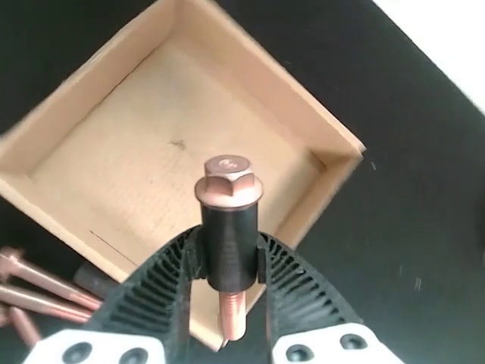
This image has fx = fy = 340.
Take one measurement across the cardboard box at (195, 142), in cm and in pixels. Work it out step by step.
Physical span ≈ 16.0 cm
Endpoints: (86, 258), (273, 61)
Apparent span = √((273 − 86)² + (258 − 61)²) = 272 px
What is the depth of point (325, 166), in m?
0.26
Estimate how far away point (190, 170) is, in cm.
23.7
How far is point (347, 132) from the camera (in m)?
0.23
